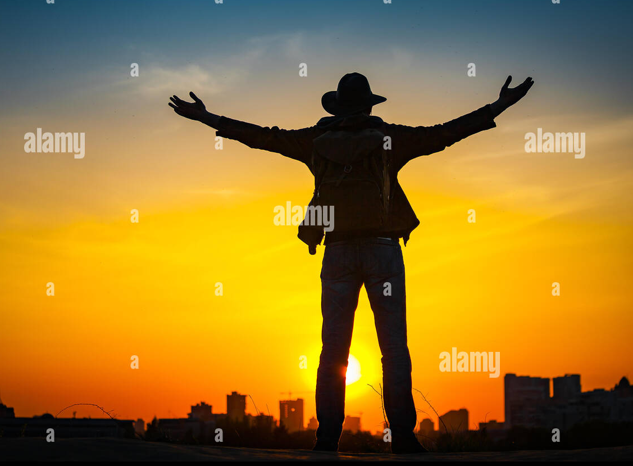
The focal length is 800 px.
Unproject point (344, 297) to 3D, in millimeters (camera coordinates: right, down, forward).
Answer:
(268, 617, 7604)

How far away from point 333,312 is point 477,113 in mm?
2388

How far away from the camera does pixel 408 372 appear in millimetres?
7397

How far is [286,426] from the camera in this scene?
10.1 metres

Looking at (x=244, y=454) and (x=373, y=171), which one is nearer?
(x=244, y=454)

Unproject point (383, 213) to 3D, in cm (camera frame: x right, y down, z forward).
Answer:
(64, -18, 757)

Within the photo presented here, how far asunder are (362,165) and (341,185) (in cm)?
28

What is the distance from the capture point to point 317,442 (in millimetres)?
7275

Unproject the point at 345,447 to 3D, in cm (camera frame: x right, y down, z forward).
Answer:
(33, 244, 905)

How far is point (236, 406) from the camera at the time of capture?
12161 mm

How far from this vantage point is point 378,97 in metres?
8.05

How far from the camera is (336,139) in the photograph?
25.5 ft

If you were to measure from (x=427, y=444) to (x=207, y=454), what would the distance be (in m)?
3.83

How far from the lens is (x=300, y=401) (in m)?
12.5

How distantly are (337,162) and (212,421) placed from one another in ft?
21.3

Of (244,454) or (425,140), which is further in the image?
(425,140)

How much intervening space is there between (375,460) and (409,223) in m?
3.00

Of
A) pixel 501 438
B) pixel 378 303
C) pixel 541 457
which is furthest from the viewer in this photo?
pixel 501 438

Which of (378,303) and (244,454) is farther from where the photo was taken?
(378,303)

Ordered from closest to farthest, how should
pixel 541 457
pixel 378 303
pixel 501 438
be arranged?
pixel 541 457 < pixel 378 303 < pixel 501 438

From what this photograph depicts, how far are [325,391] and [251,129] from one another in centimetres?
272

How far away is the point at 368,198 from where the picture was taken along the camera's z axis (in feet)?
24.9

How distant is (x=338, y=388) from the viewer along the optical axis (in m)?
7.54
